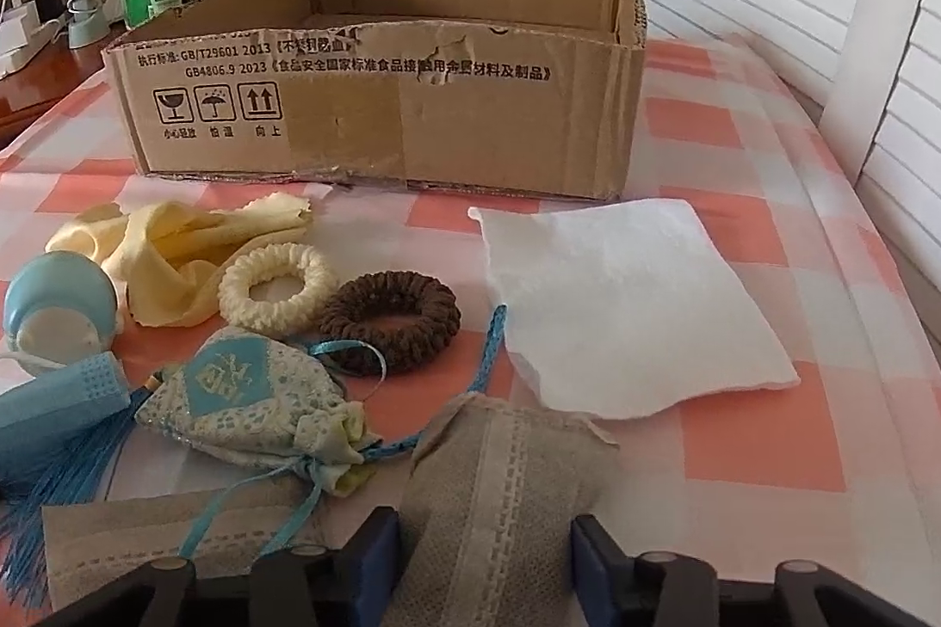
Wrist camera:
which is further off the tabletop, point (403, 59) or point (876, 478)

point (403, 59)

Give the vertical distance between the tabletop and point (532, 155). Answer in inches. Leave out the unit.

0.9

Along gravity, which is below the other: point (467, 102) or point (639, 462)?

point (639, 462)

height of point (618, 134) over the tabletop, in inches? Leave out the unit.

1.5

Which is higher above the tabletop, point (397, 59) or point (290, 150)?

point (397, 59)

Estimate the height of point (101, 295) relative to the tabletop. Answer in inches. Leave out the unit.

1.1

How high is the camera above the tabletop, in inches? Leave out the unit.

6.2

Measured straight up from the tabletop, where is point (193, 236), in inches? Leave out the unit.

0.7

